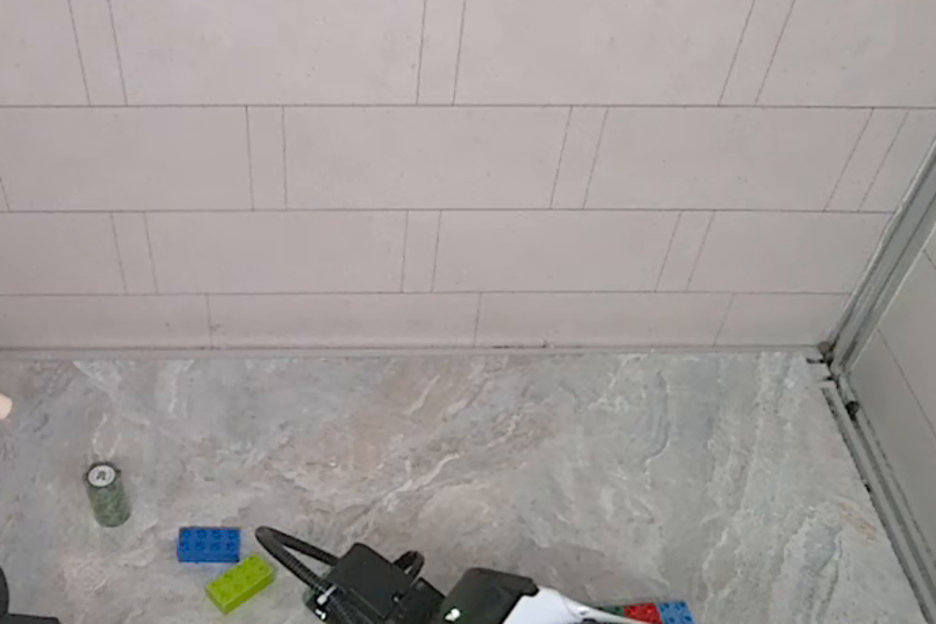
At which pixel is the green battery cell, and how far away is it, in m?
(105, 483), 1.011 m
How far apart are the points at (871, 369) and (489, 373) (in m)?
0.45
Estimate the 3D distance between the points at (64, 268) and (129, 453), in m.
0.23
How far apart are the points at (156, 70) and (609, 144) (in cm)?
46.4
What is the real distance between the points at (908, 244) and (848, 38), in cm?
26.3
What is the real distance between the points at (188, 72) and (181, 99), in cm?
3.1
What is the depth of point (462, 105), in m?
1.00
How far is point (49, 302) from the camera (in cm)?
119.9
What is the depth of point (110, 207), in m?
1.09
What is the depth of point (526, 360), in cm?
120.3
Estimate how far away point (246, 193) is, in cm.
108.4
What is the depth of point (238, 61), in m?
0.96
